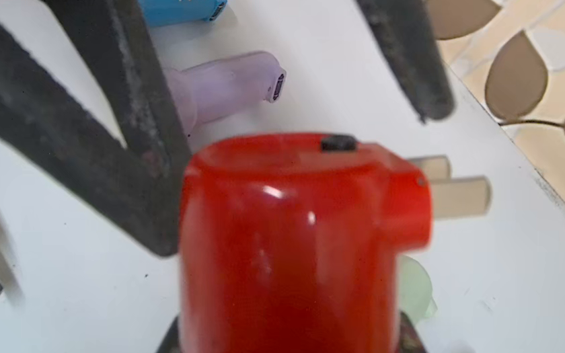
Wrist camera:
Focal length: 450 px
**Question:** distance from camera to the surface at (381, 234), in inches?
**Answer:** Around 2.6 in

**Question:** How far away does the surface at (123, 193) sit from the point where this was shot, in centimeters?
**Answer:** Around 7.9 cm

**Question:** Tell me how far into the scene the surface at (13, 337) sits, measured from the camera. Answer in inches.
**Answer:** Around 8.5 in

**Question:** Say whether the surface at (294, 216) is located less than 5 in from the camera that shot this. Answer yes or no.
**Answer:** Yes

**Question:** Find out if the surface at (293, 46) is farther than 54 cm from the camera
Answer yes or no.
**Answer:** No

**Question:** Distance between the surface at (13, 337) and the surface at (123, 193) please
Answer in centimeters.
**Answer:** Around 17.5 cm

